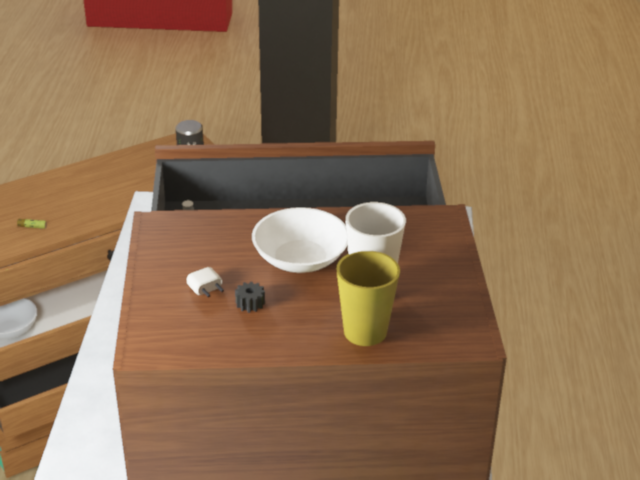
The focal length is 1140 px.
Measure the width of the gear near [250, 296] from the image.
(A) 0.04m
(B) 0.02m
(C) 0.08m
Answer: A
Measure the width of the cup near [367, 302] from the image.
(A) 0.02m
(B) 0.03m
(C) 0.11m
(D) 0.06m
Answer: D
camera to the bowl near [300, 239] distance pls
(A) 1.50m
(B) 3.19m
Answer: A
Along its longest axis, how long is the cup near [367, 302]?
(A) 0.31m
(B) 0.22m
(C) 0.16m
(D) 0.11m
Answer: D
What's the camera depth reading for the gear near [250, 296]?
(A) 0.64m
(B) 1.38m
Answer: B
